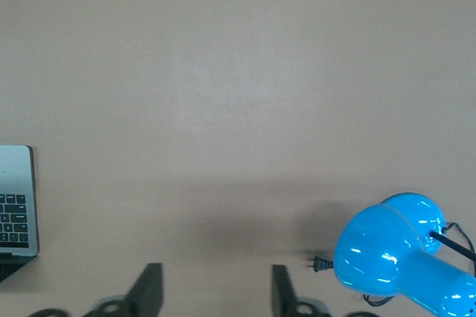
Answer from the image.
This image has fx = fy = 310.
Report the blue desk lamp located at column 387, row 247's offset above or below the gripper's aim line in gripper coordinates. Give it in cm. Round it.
5 cm down
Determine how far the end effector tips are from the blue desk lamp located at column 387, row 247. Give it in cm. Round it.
25 cm
